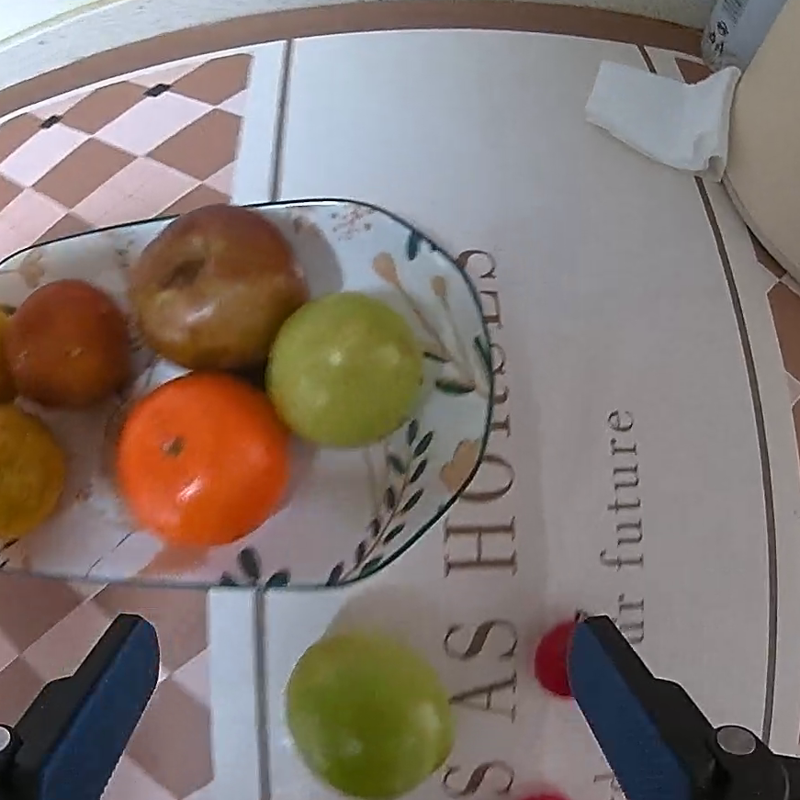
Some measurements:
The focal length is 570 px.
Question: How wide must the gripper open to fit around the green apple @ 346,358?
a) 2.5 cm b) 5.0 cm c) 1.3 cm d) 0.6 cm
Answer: b) 5.0 cm

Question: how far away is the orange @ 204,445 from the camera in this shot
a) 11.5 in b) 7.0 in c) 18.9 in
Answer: b) 7.0 in

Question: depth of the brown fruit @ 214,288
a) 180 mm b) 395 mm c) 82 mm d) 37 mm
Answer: a) 180 mm

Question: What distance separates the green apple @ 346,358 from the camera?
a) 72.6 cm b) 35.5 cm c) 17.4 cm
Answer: c) 17.4 cm

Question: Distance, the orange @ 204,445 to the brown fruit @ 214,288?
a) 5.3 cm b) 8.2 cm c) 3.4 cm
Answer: a) 5.3 cm

